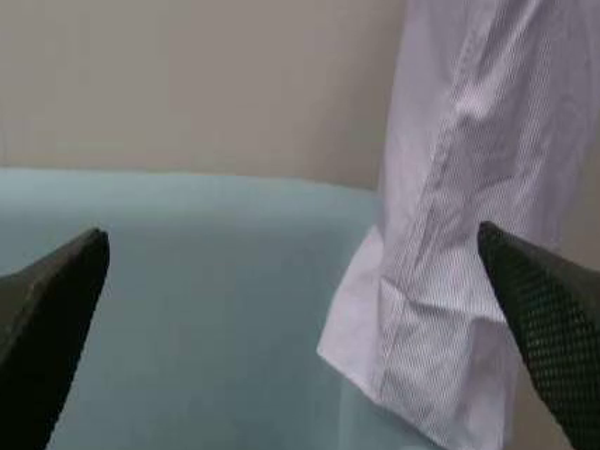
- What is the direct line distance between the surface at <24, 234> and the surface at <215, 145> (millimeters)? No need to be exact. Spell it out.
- three hundred thirteen millimetres
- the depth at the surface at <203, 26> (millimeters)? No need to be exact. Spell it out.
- seven hundred seventeen millimetres
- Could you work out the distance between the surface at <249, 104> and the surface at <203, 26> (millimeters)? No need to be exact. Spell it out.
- one hundred seventeen millimetres
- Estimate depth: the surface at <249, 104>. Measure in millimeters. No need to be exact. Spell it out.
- seven hundred forty-eight millimetres
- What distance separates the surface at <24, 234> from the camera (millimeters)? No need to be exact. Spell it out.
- six hundred forty-two millimetres
